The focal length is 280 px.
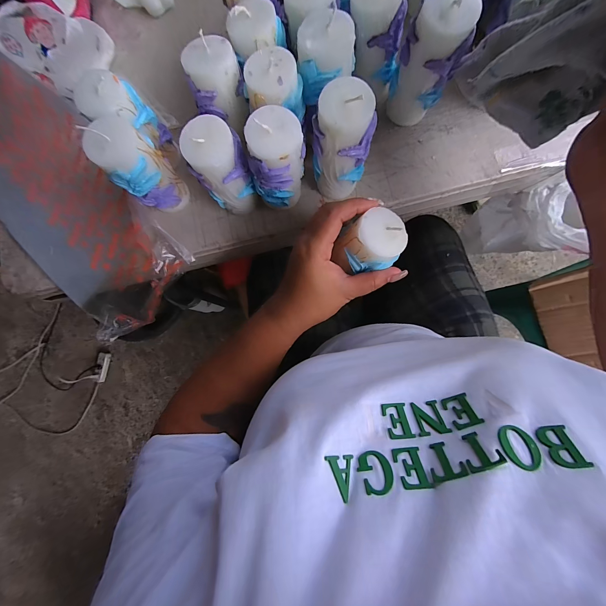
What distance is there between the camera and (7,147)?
37.5cm

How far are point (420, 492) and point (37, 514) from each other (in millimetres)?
1614

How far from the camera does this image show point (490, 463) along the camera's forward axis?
0.145m

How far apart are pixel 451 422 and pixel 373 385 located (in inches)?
2.02

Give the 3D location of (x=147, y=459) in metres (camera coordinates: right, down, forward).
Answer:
(-0.145, 0.145, 0.260)

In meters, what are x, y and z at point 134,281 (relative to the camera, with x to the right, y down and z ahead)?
(-0.198, -0.025, 0.330)

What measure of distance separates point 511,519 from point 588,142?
0.212 metres

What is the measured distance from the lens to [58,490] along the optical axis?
1.108 meters

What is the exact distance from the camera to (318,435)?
16.7cm

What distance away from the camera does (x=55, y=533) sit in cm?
114.1

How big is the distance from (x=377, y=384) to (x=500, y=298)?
57.7cm

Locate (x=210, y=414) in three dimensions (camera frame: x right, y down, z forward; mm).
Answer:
(-93, 111, 279)

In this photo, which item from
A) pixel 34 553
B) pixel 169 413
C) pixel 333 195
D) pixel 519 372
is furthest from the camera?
pixel 34 553

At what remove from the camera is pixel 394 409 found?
18.6 cm

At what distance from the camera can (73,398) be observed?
1.122 meters

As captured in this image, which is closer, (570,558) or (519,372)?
(570,558)

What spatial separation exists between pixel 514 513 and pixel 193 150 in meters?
0.316

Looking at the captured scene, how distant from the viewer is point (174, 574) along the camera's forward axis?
148mm

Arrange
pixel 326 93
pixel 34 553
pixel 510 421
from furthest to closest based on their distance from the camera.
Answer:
pixel 34 553 → pixel 326 93 → pixel 510 421

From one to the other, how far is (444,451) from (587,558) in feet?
0.203

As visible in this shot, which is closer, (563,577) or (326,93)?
(563,577)

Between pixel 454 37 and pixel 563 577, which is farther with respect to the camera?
pixel 454 37

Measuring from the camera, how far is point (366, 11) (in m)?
0.248
